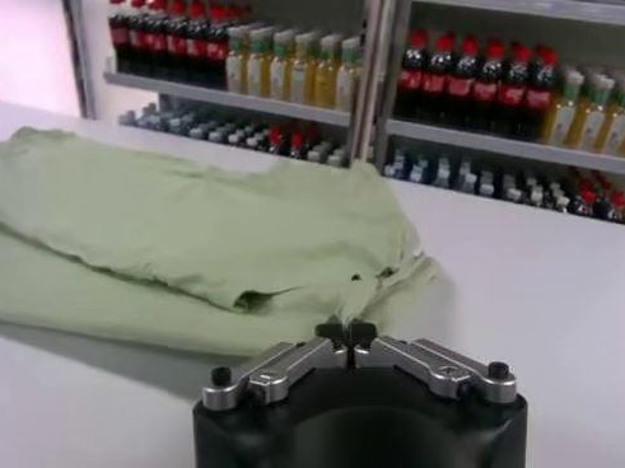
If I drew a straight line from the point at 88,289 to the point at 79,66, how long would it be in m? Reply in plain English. roughly 1.351m
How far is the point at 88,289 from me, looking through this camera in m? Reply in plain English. It's roughly 0.333m from the lens.
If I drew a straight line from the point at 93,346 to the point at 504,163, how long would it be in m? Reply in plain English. Just about 1.403m.
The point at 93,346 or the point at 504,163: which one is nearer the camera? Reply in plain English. It looks like the point at 93,346 is nearer.
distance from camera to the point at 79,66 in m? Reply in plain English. The point at 79,66 sits about 1.405m away.
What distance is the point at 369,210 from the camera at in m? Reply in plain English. Looks like 0.472m.
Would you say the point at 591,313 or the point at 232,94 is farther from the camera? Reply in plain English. The point at 232,94 is the more distant one.
